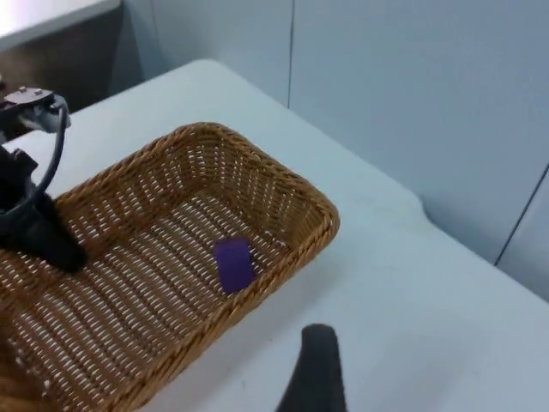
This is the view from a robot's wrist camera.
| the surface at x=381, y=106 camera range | 0.737 m. |
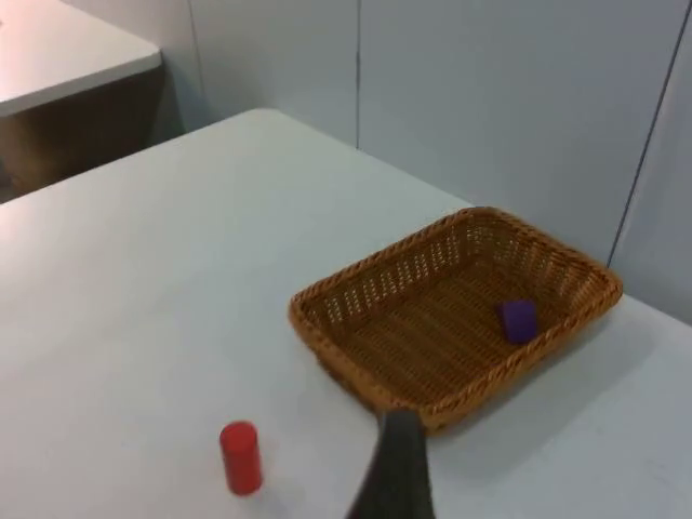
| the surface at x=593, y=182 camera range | 0.747 m. |
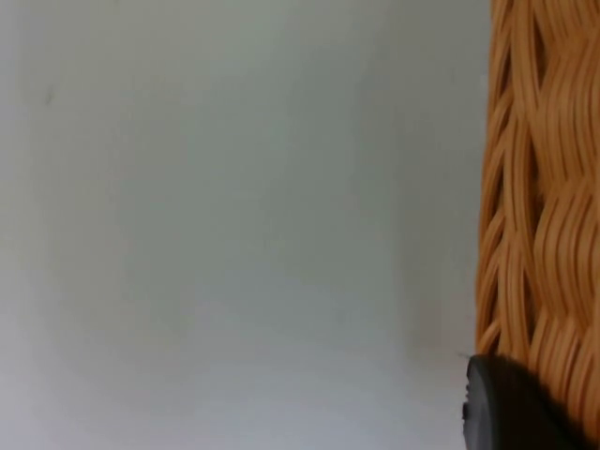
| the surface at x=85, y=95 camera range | 0.221 m. |
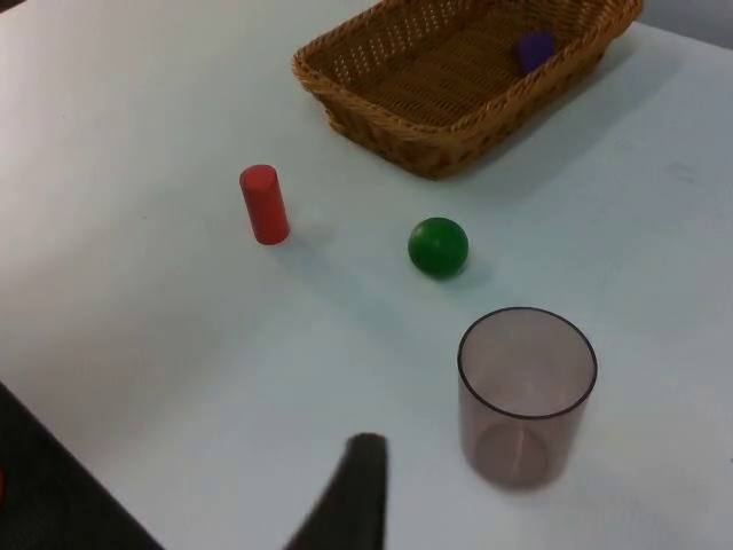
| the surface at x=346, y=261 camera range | 0.541 m. |
